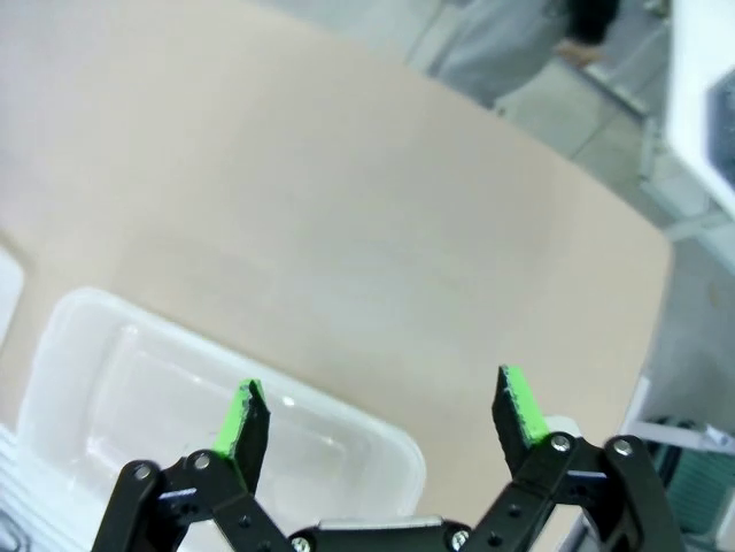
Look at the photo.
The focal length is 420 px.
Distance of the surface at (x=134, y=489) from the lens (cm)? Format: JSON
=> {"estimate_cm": 8.6}
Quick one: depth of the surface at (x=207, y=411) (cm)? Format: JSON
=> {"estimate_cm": 37.1}
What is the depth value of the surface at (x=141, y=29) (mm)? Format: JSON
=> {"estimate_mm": 411}
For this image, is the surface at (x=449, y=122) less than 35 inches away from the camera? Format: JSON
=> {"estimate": true}
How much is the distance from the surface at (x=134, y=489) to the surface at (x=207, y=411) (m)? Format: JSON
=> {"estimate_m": 0.309}
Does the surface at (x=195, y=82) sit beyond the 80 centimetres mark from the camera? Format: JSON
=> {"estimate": false}
